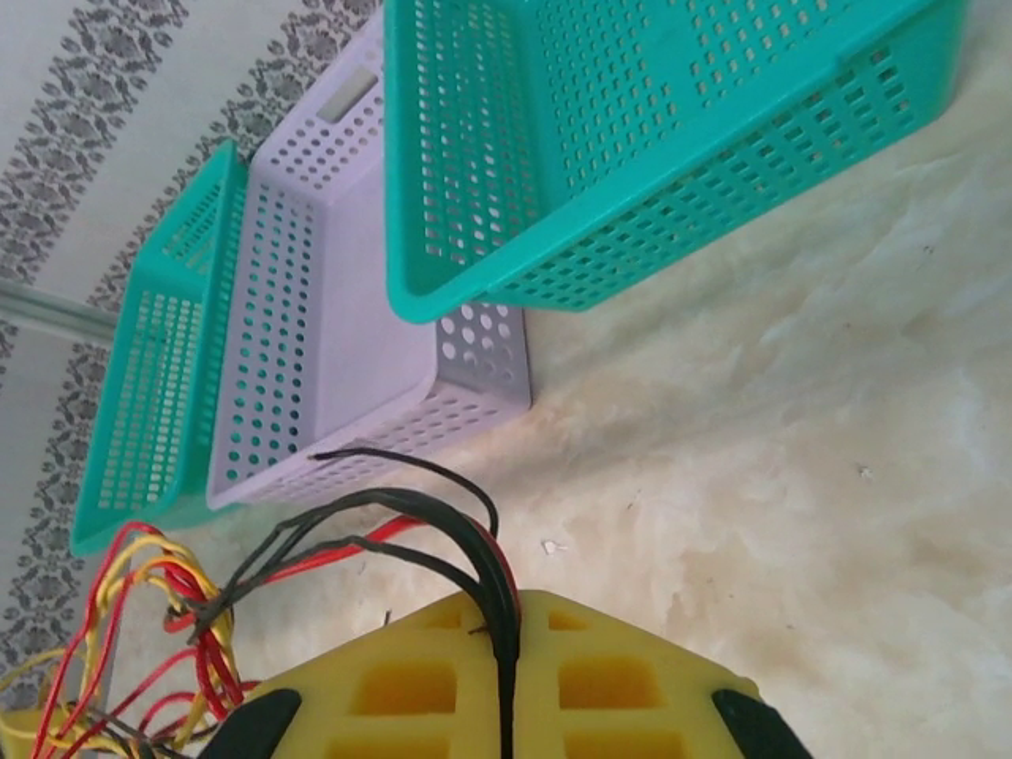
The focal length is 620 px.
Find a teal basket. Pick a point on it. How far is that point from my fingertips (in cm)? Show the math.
Where the fingertips would meet: pixel (510, 621), depth ≈ 9.3 cm
Teal basket: pixel (577, 143), depth ≈ 38.4 cm
Forward = object depth − fingertip depth = 38.4 − 9.3 = 29.1 cm
Right of the fingertips ≈ 4.4 cm
Down from the fingertips ≈ -18.6 cm
Total distance = √(forward² + right² + down²) = √(29.1² + 4.4² + (-18.6)²) = 34.8 cm
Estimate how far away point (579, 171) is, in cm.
37.8
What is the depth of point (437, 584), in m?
0.373
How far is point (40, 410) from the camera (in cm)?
81.4
